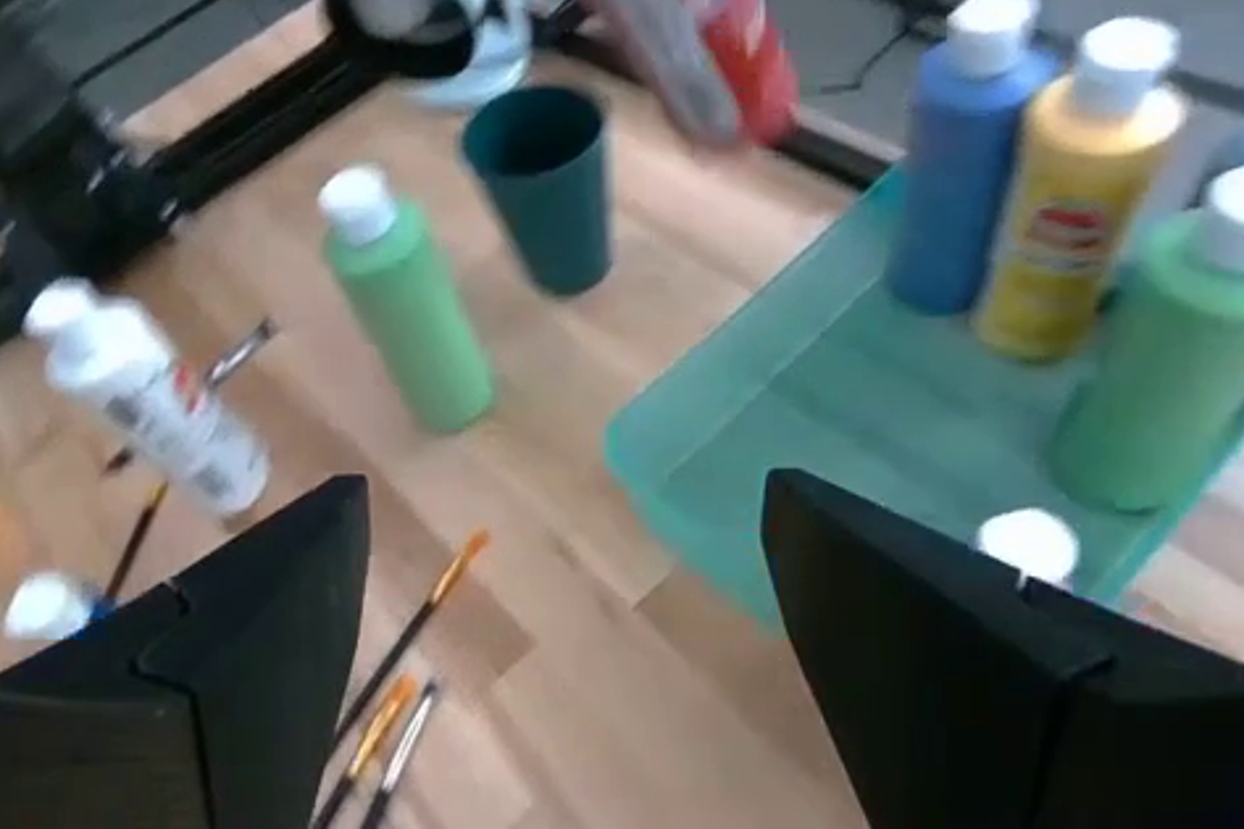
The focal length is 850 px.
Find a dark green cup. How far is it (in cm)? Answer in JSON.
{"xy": [540, 182], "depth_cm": 43.6}
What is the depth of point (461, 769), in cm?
36.9
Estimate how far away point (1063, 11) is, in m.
1.813
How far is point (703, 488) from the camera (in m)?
0.422
